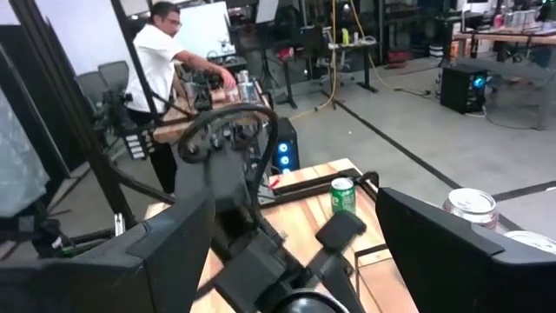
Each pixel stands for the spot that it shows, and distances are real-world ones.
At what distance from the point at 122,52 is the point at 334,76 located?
277.5 centimetres

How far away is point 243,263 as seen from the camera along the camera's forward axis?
201 millimetres

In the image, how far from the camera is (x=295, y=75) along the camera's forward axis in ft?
15.329

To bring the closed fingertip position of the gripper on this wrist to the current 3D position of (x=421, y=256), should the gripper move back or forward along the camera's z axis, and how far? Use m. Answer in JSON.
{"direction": "back", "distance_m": 0.030}

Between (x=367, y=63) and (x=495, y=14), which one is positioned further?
(x=367, y=63)

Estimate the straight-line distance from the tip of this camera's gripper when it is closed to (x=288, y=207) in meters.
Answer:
0.778

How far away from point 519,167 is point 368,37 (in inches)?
105.38

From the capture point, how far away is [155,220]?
3.00 inches

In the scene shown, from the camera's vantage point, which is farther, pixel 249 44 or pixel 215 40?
pixel 249 44

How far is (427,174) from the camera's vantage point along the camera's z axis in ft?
7.334

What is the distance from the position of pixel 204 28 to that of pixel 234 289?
12.314ft

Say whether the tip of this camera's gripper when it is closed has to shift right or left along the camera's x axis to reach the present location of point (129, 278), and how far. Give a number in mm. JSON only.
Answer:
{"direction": "left", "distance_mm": 39}

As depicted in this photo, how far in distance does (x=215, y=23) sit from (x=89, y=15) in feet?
4.512

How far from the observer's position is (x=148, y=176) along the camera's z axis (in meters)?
2.588

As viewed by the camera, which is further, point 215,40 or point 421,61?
point 421,61

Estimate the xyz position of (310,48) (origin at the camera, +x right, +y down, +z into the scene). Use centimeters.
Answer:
(45.9, -142.0, 381.0)

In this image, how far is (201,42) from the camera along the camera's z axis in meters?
3.503

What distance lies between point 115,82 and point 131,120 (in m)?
1.828

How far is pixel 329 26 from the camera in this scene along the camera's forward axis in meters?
3.810

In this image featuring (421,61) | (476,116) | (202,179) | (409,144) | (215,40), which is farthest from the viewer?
(421,61)

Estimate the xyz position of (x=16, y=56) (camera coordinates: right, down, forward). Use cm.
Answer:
(-253.4, -94.0, 273.2)

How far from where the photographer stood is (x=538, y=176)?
2002 millimetres

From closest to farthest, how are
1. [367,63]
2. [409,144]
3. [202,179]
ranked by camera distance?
[202,179] → [409,144] → [367,63]

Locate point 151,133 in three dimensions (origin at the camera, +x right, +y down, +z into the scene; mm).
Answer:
(-777, -125, 1753)

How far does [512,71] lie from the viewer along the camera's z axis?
2.644 m

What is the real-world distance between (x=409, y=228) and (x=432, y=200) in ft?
7.132

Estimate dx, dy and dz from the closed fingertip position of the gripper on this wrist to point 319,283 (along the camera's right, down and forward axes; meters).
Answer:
(0.024, 0.086, 0.119)
